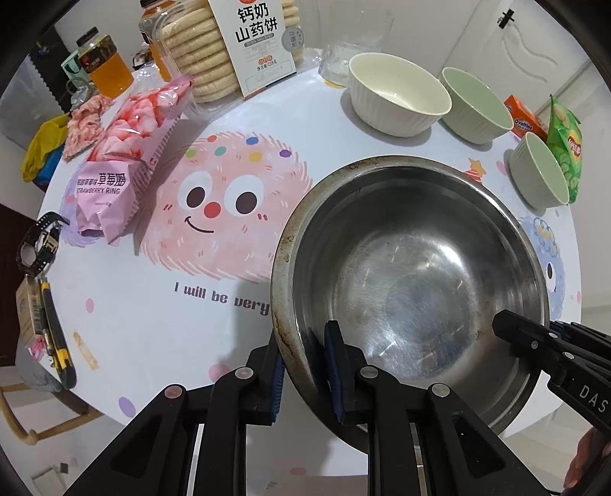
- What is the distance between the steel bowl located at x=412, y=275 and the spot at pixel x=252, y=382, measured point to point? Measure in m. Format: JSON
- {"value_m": 0.132}
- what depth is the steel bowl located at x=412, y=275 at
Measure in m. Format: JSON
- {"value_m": 0.158}
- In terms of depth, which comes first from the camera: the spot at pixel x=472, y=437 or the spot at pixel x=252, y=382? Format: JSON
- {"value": "spot at pixel x=472, y=437"}
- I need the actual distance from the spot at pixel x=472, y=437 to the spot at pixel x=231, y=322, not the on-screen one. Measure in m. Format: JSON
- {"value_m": 0.176}
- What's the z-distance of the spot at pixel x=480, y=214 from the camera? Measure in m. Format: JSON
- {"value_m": 0.138}
